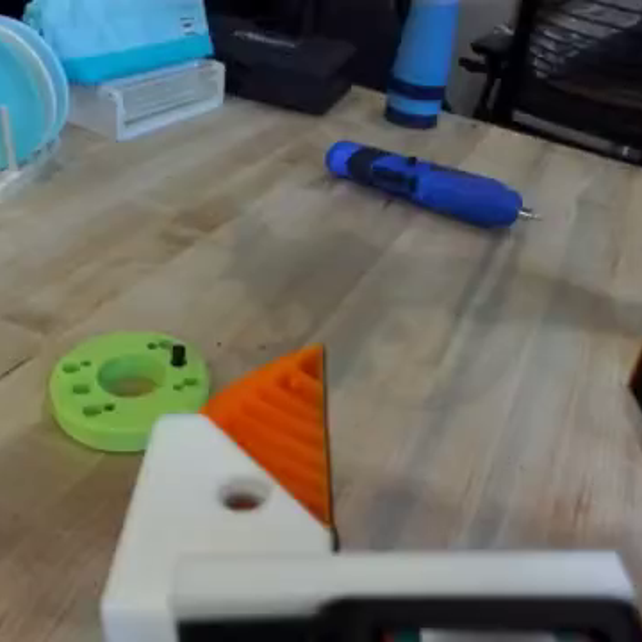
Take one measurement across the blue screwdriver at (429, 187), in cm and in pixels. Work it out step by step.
Physical size ≈ 23.4 cm
Opposite edges: (327, 159), (535, 216)
Apparent size = sqrt((535 - 327)^2 + (216 - 159)^2) = 216 px
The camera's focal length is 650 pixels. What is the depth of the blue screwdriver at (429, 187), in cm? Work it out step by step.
Depth = focal length * physical size / apparent size = 650 * 23.4 / 216 = 70.4 cm
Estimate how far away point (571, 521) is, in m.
0.37
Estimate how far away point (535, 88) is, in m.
1.69
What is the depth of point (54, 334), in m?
0.43
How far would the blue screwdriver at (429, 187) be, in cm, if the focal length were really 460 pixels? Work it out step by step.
Depth = focal length * physical size / apparent size = 460 * 23.4 / 216 = 49.8 cm
